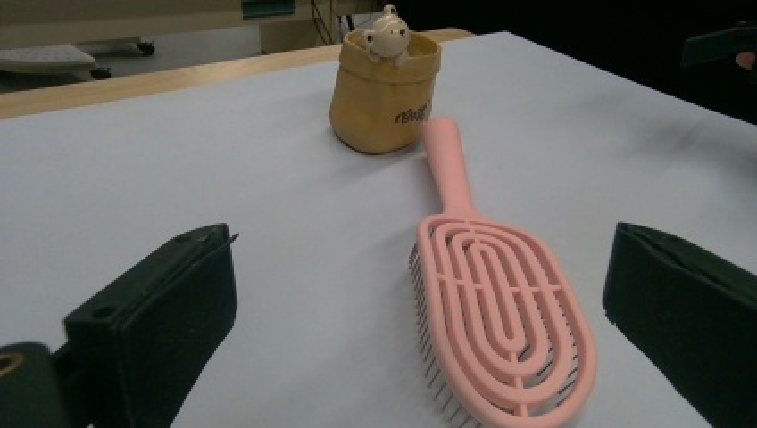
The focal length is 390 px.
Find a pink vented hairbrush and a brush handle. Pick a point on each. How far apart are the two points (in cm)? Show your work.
Pink vented hairbrush: pixel (507, 350), depth ~ 15.8 cm
Brush handle: pixel (440, 134), depth ~ 28.4 cm
Offset across the image ~ 11.4 cm
Depth offset = 28.4 - 15.8 = 12.6 cm
Distance = sqrt(offset across the image**2 + depth offset**2) = sqrt(11.4**2 + 12.6**2) = 17.0 cm
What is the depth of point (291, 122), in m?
0.338
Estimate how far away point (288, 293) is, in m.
0.203
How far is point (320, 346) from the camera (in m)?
0.182
